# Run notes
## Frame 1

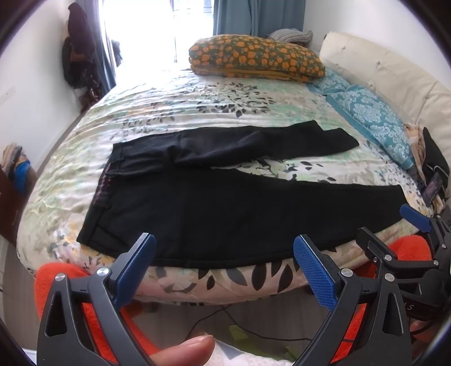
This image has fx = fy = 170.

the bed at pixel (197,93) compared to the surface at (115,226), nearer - the surface at (115,226)
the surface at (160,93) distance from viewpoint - 79.0 cm
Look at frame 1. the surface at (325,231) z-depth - 31.7 cm
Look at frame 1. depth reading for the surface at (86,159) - 46.7 cm
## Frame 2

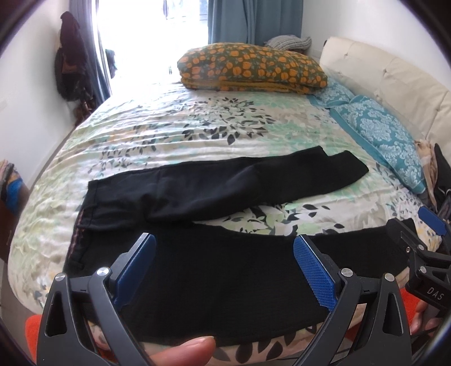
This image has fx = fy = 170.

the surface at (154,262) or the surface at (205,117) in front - the surface at (154,262)
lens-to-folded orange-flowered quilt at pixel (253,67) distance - 81.5 cm
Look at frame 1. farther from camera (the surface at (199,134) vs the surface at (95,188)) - the surface at (199,134)
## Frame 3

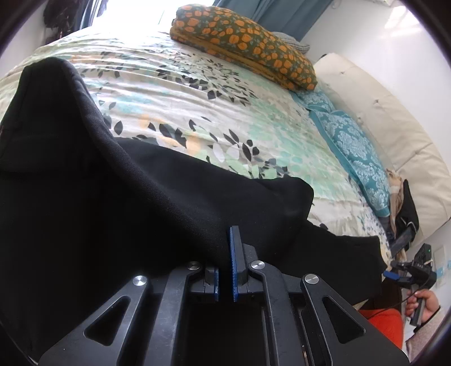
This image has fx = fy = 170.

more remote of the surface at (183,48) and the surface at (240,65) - the surface at (240,65)
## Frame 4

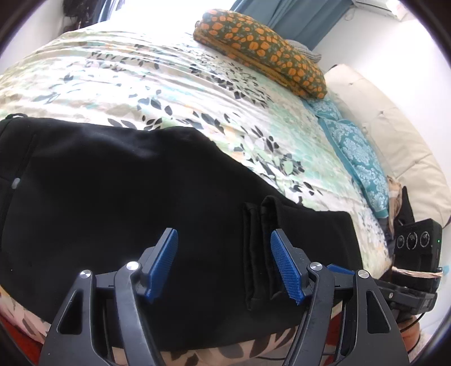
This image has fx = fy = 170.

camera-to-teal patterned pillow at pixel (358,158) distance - 67.7 cm
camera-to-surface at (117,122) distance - 20.5 cm
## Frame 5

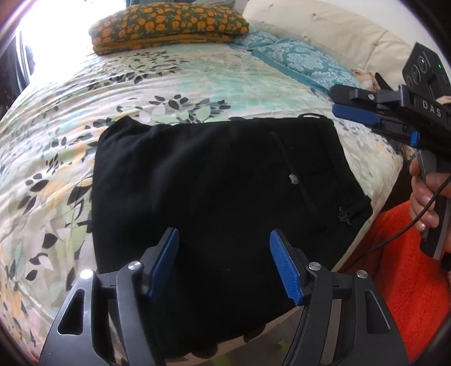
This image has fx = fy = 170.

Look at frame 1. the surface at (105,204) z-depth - 32.8 cm
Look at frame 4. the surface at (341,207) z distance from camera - 41.3 cm
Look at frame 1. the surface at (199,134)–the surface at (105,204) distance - 34.0 cm
